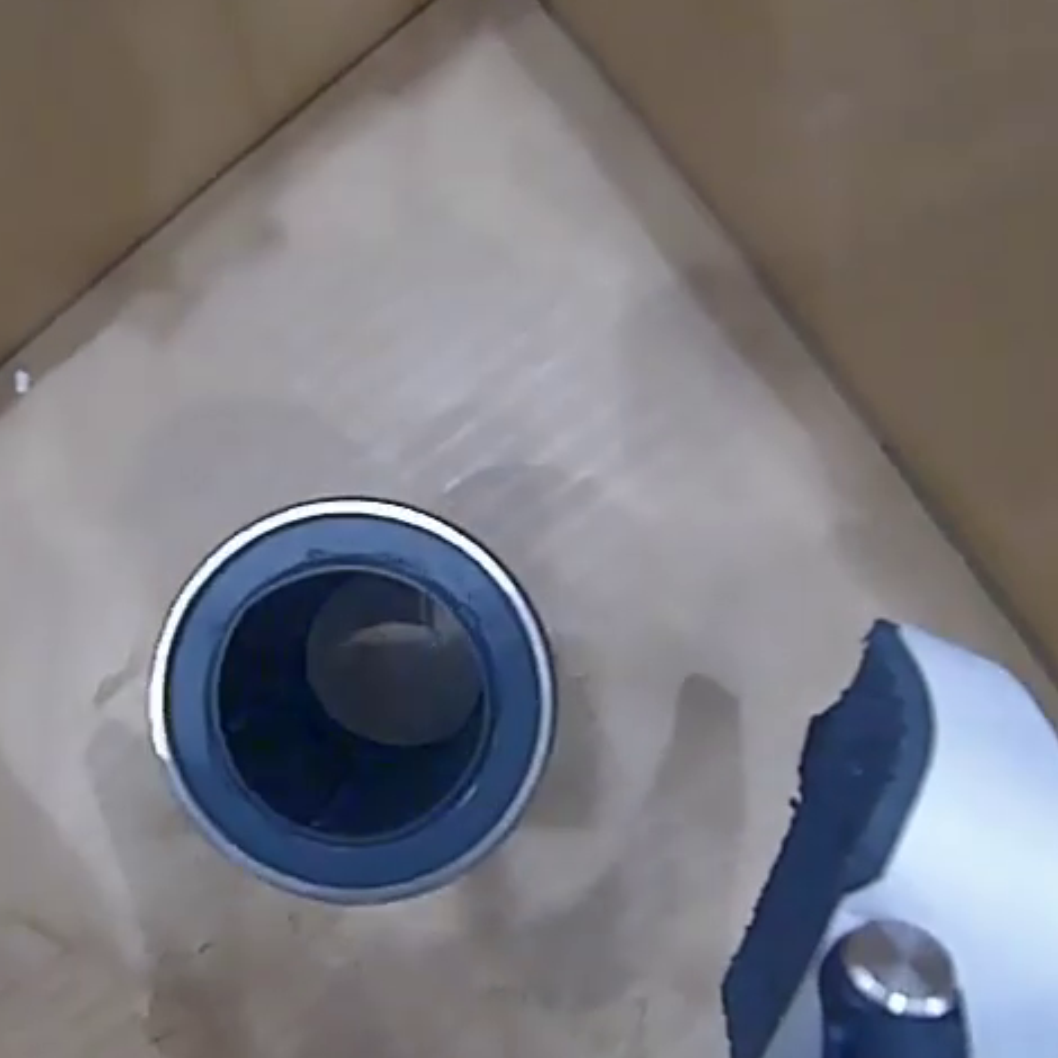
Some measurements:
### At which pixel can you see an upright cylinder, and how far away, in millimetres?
(347, 858), 136 mm

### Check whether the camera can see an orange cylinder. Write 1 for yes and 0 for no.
0

